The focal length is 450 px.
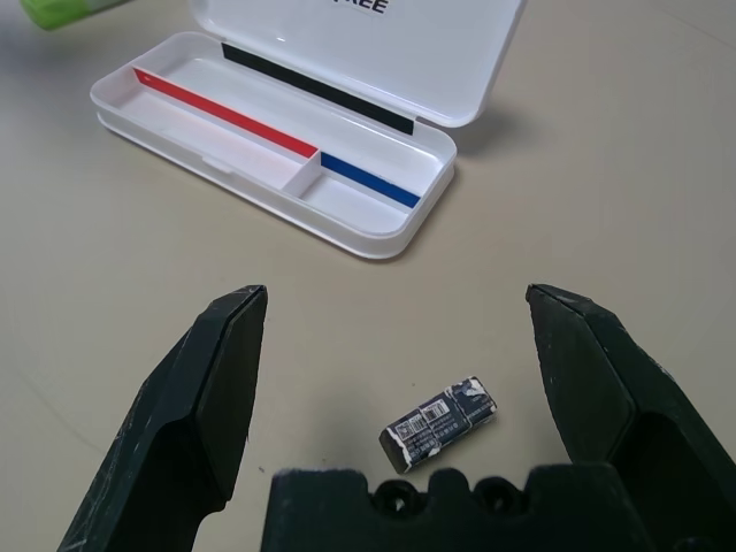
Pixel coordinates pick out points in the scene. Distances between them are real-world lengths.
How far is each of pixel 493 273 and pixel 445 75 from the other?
0.363 ft

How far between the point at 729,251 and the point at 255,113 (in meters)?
0.266

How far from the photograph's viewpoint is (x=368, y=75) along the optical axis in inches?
10.27

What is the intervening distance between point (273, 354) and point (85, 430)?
0.239 feet

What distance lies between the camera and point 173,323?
0.622ft

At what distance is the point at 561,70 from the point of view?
12.23 inches

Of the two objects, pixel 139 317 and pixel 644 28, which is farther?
pixel 644 28

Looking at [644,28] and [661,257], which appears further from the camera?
[644,28]

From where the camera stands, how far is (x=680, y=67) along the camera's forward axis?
322 millimetres

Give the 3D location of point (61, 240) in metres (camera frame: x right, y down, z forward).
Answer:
(-0.138, -0.016, 0.208)

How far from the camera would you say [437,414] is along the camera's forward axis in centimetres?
16.2

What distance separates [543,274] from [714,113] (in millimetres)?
196

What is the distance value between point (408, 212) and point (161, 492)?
18.2 cm

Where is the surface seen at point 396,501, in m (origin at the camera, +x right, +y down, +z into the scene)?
(0.005, 0.031, 0.062)

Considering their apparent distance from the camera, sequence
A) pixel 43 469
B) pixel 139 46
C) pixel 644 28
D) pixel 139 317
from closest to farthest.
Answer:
pixel 43 469 < pixel 139 317 < pixel 139 46 < pixel 644 28

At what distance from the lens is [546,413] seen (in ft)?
0.588

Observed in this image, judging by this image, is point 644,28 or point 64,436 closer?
point 64,436

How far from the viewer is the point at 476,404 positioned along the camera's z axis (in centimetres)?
16.6

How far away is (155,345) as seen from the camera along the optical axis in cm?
18.4

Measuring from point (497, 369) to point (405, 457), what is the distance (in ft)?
0.190

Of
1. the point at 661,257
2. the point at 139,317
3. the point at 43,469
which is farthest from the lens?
the point at 661,257

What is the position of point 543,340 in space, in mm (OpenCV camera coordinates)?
(45, 16, 113)

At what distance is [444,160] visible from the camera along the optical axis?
250mm
